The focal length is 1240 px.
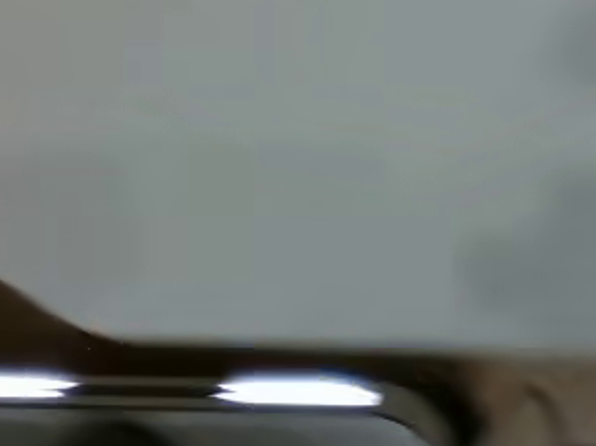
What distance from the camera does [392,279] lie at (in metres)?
0.438

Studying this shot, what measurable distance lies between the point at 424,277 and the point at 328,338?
4.0 cm

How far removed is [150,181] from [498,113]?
0.125 m

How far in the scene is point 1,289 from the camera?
45.4 centimetres

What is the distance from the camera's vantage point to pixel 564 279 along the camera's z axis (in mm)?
430

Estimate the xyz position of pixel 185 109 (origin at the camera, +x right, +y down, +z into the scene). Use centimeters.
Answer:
(-3.9, -4.0, 43.8)

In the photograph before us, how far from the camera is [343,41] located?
428 millimetres

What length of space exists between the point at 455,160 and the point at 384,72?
0.039 metres

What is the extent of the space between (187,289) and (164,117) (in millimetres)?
62

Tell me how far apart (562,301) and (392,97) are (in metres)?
0.093

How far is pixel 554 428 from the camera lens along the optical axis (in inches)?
17.16

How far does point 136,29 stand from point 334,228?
9.8cm

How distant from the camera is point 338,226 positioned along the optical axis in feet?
1.438

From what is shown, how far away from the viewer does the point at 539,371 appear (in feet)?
1.422

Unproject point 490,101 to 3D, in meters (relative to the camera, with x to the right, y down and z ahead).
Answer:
(0.066, -0.042, 0.425)

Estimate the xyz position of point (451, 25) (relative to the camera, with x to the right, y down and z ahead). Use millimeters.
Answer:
(52, -68, 422)

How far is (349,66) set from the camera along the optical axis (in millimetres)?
429

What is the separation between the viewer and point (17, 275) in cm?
45.5
